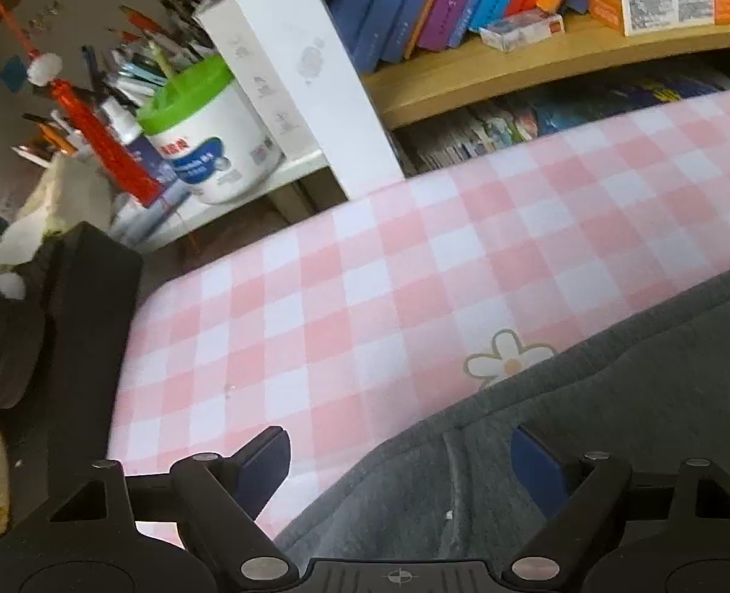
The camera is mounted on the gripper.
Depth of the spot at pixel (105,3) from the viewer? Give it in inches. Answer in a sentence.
It's 14.9 in away.

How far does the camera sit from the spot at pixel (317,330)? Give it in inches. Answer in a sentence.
That's 9.6 in.

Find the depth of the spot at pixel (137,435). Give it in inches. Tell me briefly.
Somewhere near 9.8 in.

